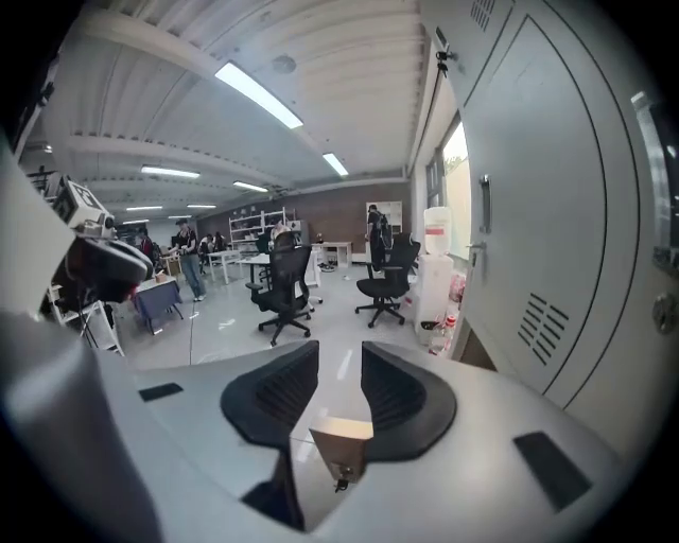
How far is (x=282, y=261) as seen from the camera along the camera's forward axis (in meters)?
1.41

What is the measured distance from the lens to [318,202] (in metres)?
5.00

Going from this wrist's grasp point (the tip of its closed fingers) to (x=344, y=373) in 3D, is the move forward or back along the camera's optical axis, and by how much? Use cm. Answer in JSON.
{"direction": "forward", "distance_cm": 109.4}

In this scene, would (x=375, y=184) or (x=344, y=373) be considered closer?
(x=344, y=373)

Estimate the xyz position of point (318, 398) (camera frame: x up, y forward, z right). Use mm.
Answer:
(-962, 977, -143)

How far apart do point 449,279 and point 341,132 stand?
2833 millimetres

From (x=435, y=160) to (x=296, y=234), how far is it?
306.1 cm

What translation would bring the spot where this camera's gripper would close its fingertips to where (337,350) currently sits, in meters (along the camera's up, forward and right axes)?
(-0.777, 1.378, 0.003)

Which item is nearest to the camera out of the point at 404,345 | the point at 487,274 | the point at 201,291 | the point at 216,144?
the point at 487,274

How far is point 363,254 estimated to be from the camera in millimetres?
4906

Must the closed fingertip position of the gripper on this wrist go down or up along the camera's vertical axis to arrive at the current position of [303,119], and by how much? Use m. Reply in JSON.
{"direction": "up", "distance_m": 2.281}

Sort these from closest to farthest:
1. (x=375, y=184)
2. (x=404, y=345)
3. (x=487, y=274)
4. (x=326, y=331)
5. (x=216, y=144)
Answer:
(x=487, y=274), (x=404, y=345), (x=326, y=331), (x=216, y=144), (x=375, y=184)

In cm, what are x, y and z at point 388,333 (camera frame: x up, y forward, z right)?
(-74.8, 167.8, 56.5)

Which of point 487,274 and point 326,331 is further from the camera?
point 326,331

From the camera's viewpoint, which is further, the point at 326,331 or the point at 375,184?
the point at 375,184

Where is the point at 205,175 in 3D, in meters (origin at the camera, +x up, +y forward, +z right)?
(2.342, 3.076, -3.406)

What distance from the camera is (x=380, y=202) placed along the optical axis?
4.38m

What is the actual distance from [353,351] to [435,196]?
317.0cm

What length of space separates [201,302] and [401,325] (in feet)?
11.68

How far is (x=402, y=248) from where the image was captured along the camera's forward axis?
1898 mm

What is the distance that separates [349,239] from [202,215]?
6.84 meters

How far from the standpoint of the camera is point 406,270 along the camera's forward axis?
1.78 m

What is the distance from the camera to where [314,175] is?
449.3 cm

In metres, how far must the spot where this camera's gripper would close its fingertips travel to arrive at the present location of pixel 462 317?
0.39

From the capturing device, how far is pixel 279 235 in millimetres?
1382

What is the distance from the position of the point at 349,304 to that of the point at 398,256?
3.497 feet

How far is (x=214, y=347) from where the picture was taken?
144.2 centimetres
